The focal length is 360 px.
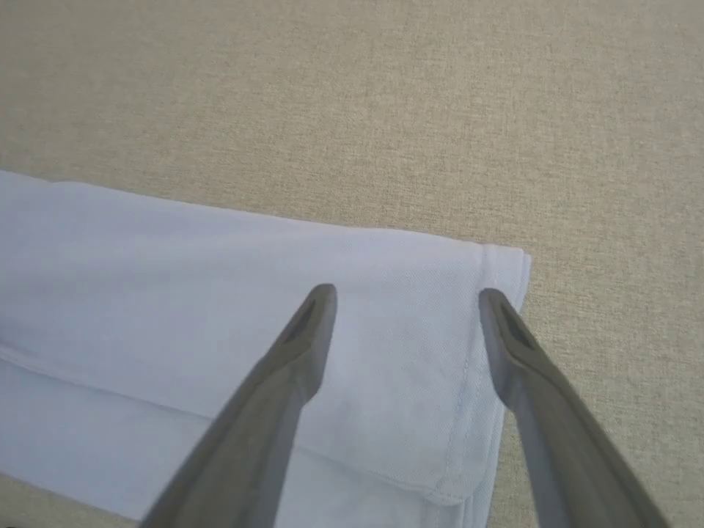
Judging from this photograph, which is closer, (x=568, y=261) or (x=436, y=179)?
(x=568, y=261)

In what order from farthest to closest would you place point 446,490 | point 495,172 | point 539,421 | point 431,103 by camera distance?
point 431,103
point 495,172
point 446,490
point 539,421

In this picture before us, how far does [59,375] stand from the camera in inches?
8.13

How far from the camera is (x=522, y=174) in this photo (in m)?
0.190

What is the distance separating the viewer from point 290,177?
0.214 m

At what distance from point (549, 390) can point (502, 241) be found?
12.5 centimetres

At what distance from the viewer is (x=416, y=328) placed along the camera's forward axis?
17.4 centimetres

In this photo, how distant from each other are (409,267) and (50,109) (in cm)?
27.9

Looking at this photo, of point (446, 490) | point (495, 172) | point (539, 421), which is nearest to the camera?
point (539, 421)

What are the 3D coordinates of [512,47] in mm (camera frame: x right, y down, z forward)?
(106, -143, 225)

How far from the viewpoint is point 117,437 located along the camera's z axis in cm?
19.4

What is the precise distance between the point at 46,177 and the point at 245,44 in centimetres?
15.6

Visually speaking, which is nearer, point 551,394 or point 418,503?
point 551,394

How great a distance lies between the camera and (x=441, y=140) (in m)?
0.205

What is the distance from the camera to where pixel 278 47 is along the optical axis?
255mm

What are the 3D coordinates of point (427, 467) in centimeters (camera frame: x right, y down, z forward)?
(3.4, 9.2, 15.9)

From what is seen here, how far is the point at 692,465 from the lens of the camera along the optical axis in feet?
0.457

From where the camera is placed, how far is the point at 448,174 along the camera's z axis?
0.646ft

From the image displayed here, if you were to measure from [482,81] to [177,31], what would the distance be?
22.8cm

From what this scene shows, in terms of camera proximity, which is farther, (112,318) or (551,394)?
(112,318)

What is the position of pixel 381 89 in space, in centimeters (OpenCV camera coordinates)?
(1.9, -11.0, 22.6)

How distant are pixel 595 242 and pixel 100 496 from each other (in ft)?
0.928

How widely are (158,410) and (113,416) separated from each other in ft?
0.085
